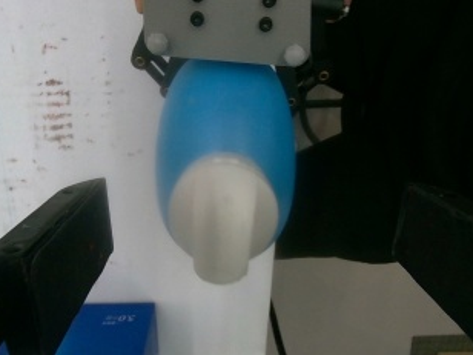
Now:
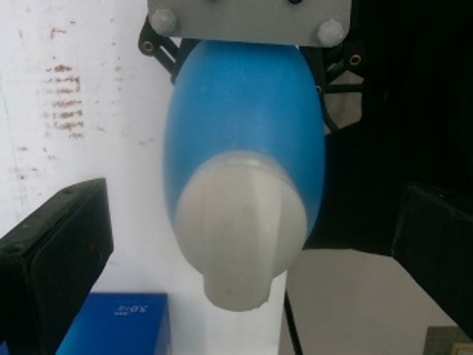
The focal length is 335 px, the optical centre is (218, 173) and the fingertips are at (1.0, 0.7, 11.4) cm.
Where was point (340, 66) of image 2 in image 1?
[311, 81]
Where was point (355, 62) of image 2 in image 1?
[324, 77]
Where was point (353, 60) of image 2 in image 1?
[322, 76]
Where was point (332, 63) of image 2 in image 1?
[304, 78]
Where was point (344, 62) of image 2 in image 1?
[315, 77]
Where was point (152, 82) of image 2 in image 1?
[141, 95]
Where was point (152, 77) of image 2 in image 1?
[141, 91]
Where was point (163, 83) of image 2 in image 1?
[152, 96]
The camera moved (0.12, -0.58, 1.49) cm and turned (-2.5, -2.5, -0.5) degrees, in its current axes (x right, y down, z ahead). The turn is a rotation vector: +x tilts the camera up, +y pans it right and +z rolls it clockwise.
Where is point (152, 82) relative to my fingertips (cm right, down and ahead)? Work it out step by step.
In image 1: (141, 95)
Lens distortion: small
Without the rotation = (141, 95) rotated by (2.5, 2.5, 0.5) degrees = (156, 80)
Shift in x = 156 - 152 = 4 px, too small to triangulate
Depth by eye: about 34.9 cm
Right of the camera = (x - centre x) * depth / focal length = (152 - 218) * 34.9 / 335 = -6.9 cm
Down from the camera = (y - centre y) * depth / focal length = (82 - 173) * 34.9 / 335 = -9.5 cm
From the fingertips = (right, down, depth) - fingertips = (-6.9, -9.5, 34.9) - (1.0, 0.7, 11.4) = (-7.9, -10.2, 23.5) cm
Between the fingers? no
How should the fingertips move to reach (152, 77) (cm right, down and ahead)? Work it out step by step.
In image 1: (141, 91)
Lens distortion: small
Without the rotation = (141, 91) rotated by (2.5, 2.5, 0.5) degrees = (156, 76)
Shift in x = 156 - 152 = 4 px, too small to triangulate
Depth by eye: about 34.8 cm
Right of the camera = (x - centre x) * depth / focal length = (152 - 218) * 34.8 / 335 = -6.9 cm
Down from the camera = (y - centre y) * depth / focal length = (77 - 173) * 34.8 / 335 = -10.0 cm
From the fingertips = (right, down, depth) - fingertips = (-6.9, -10.0, 34.8) - (1.0, 0.7, 11.4) = (-7.9, -10.7, 23.4) cm
Between the fingers? no
